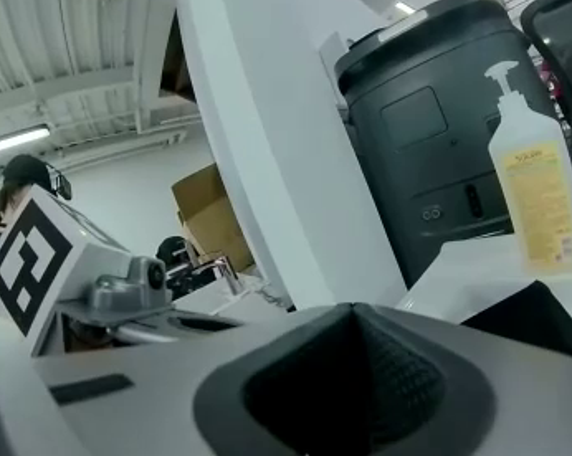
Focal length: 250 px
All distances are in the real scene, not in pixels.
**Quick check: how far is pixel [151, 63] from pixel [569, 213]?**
~294.9 cm

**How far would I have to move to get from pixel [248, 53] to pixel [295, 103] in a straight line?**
~16.0 cm

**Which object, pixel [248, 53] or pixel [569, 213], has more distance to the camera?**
pixel [248, 53]

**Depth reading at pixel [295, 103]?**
~55.3 cm

